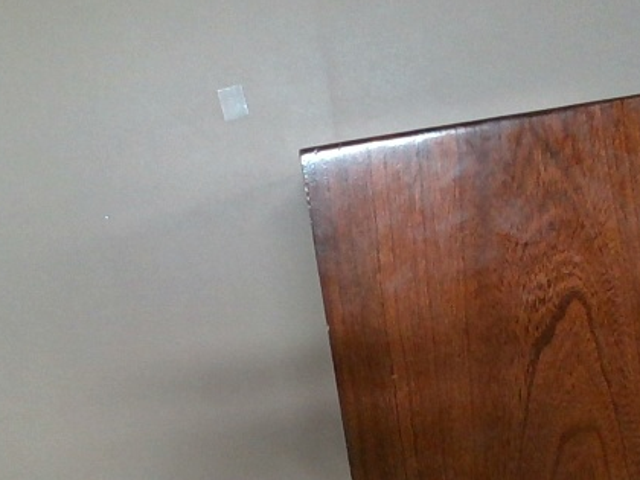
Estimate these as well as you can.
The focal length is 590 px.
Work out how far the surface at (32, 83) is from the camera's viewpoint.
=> about 57.2 cm
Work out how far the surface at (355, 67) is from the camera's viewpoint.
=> about 57.5 cm
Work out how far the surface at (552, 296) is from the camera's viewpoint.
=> about 37.6 cm
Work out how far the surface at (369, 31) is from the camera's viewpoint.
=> about 57.3 cm
